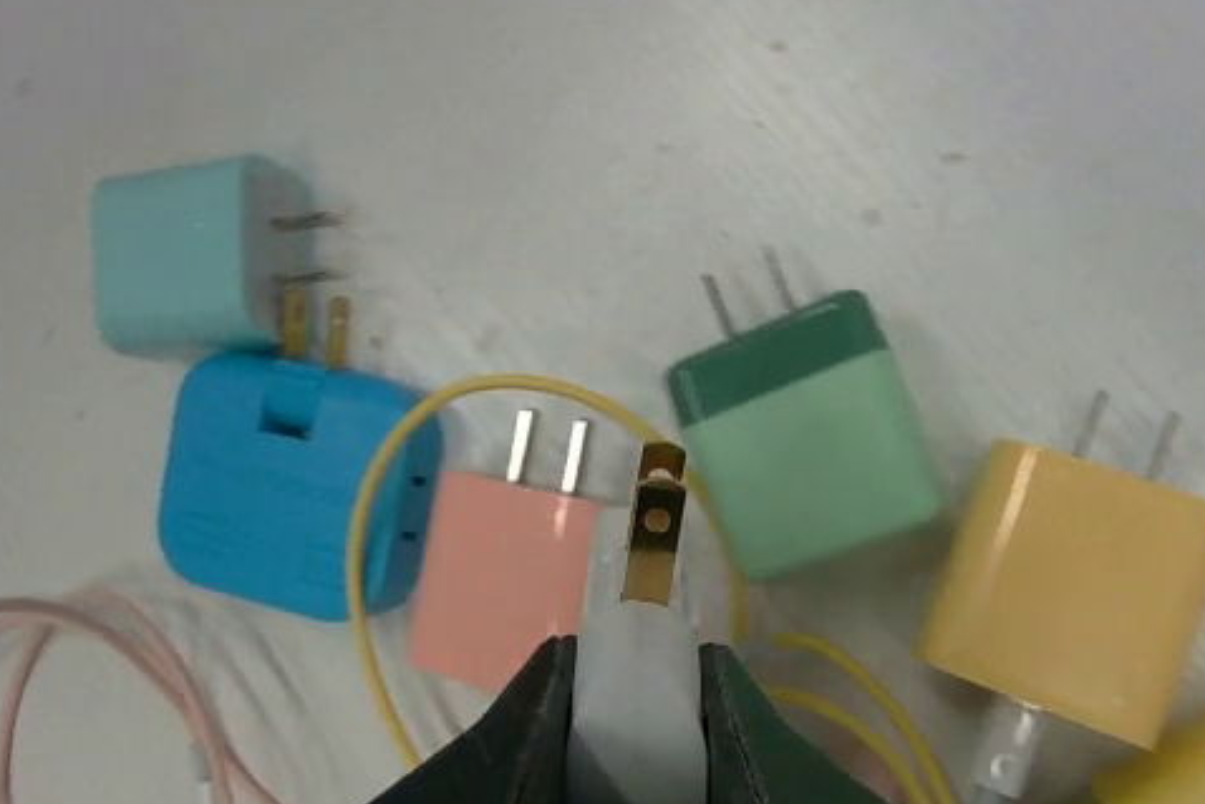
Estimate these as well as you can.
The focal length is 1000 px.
**For a person standing where the camera is and facing the same way, which hand, right or left, is nearer to the yellow charger located at (1085, 568)?**
right

**If you had to point to where the yellow charger located at (1085, 568) isn't, would you point left or right of centre?**
left

**If the plug located at (200, 243) were pushed sideways toward the image's middle, would it go left or right?**
right

**Copying the photo's arrangement of the plug located at (200, 243) and the pink charger located at (502, 583) onto a shelf, which side would the pink charger located at (502, 583) occupy, right or left?**
right

